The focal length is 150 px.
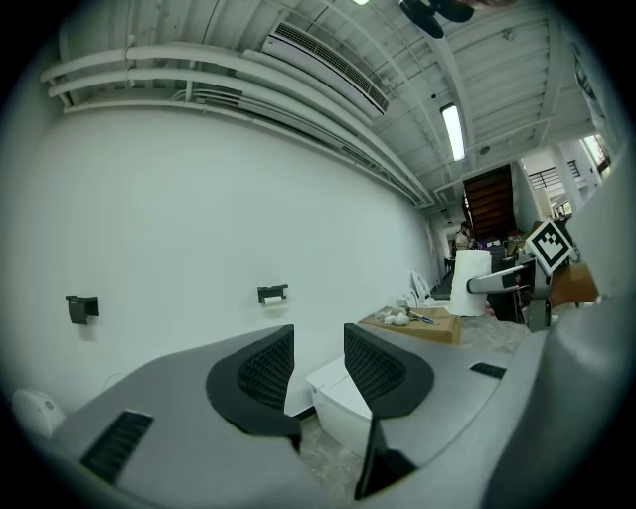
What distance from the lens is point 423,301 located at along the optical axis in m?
2.214

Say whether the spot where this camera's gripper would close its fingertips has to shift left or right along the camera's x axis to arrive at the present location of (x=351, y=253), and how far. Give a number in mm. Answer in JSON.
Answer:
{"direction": "right", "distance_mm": 330}

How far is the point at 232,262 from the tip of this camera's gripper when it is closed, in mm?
916

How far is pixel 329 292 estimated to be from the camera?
1.251m

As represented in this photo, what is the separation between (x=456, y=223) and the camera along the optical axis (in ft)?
16.145

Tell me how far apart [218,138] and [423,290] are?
3.443m

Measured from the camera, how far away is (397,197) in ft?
8.958

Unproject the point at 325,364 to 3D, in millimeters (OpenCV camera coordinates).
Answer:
(59, 947, 1085)

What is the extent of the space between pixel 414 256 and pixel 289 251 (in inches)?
104.98

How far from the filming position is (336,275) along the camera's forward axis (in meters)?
1.332

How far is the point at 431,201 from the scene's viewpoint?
3.086 m

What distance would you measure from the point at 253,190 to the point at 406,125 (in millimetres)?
2258

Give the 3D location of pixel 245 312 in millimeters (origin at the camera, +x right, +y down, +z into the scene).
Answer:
(-450, 379, 841)

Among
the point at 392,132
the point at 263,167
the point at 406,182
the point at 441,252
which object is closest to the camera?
the point at 263,167

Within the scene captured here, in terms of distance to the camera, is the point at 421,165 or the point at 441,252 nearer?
the point at 421,165

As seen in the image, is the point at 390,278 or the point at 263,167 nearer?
the point at 263,167

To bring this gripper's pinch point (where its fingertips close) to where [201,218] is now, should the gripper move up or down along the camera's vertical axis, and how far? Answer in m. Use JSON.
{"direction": "up", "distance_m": 0.262}

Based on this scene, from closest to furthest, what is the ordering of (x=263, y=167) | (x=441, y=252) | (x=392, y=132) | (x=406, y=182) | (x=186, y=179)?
(x=186, y=179)
(x=263, y=167)
(x=392, y=132)
(x=406, y=182)
(x=441, y=252)

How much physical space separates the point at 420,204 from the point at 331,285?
3497mm

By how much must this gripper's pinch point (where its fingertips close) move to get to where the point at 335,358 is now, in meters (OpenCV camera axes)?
(0.142, 0.889, 1.045)

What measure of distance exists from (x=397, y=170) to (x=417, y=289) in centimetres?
204.7

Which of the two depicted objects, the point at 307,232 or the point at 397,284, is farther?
the point at 397,284

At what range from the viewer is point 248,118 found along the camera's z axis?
985 millimetres

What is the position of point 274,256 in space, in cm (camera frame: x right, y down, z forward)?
(-30.5, 3.6, 102.1)

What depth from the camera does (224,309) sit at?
76.9cm

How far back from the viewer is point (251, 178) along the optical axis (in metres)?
1.023

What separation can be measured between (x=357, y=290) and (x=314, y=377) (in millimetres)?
879
